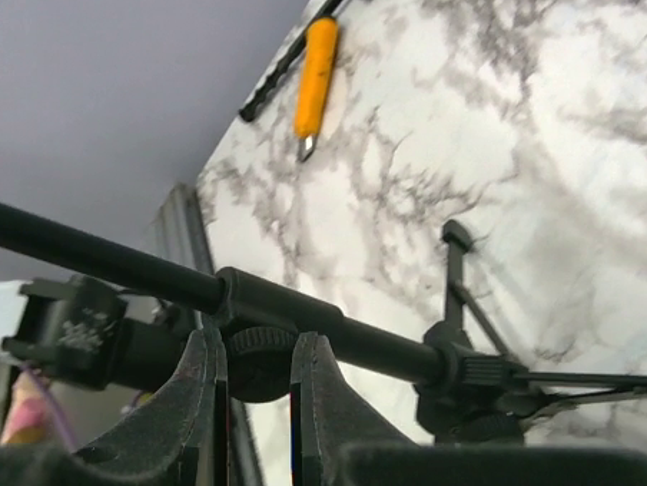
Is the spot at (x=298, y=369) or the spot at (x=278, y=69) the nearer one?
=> The spot at (x=298, y=369).
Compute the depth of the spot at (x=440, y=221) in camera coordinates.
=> 33.2 centimetres.
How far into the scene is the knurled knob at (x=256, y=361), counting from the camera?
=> 14.0 centimetres.
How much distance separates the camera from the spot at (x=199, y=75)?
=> 66.4 centimetres.
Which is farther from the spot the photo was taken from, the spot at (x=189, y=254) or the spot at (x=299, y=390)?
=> The spot at (x=189, y=254).
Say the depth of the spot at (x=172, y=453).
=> 7.1 centimetres.
